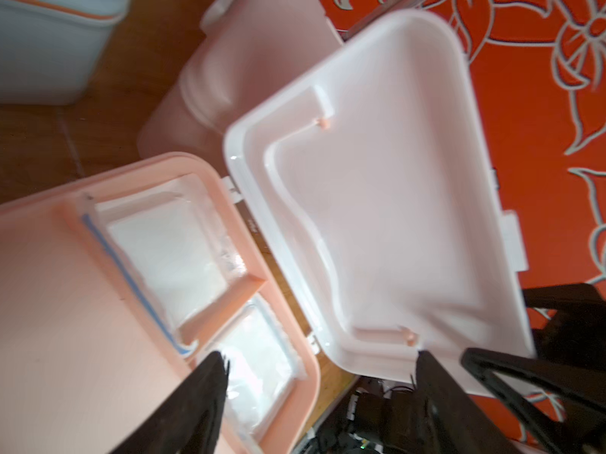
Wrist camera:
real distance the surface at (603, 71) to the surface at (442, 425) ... 65 centimeters
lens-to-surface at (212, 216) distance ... 20 centimeters
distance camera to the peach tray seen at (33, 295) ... 14 centimeters
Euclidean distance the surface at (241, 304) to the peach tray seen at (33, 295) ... 11 centimeters
